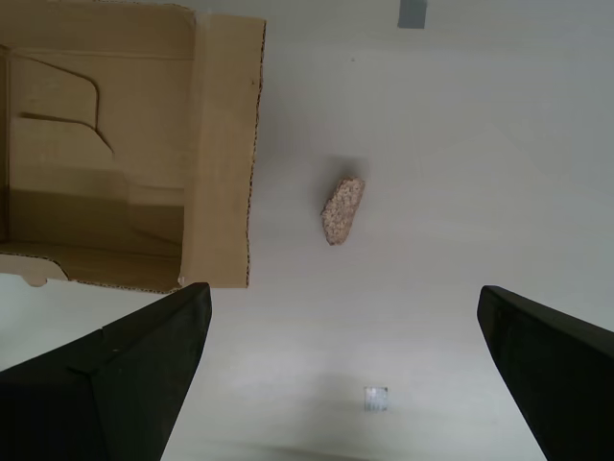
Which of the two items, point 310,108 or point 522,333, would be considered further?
point 310,108

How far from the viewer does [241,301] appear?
1.255 feet

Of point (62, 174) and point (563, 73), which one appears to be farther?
point (62, 174)

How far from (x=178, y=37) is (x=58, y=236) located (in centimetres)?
23.5

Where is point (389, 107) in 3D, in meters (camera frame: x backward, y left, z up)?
(-0.353, -0.072, 0.119)

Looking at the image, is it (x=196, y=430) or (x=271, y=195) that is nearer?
(x=271, y=195)

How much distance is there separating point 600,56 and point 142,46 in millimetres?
422

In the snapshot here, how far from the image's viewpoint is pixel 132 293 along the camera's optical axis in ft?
1.252

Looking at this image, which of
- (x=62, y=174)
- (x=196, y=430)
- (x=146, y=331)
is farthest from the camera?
(x=196, y=430)

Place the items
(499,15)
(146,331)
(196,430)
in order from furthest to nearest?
(196,430) → (499,15) → (146,331)

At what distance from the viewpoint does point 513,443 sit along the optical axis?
1.254ft

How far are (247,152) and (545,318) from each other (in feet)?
0.571

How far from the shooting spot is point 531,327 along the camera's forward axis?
0.083m

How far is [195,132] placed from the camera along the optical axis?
246mm

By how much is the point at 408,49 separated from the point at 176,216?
0.276m

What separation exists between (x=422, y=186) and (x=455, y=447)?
0.275m

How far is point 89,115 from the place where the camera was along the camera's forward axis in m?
0.363

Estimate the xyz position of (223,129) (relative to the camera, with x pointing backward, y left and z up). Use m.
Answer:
(-0.228, 0.056, 0.063)

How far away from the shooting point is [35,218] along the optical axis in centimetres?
37.8

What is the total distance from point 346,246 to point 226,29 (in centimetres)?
22.0

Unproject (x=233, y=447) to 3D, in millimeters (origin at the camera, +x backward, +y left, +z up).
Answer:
(-401, 87, -234)

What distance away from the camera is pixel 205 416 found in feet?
1.309

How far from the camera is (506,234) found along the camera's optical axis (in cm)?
36.0
